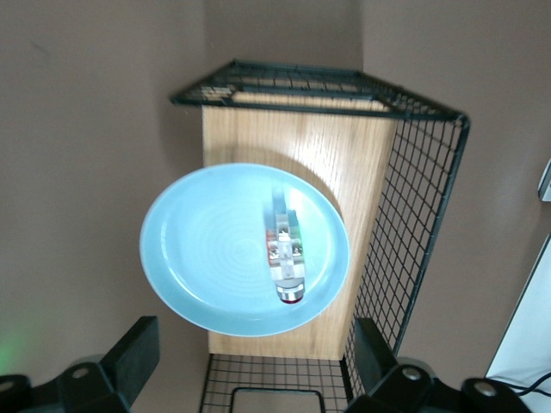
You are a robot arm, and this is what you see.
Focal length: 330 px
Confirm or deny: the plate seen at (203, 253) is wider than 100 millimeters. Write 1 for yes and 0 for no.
1

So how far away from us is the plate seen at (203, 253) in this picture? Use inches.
Around 12.5 inches

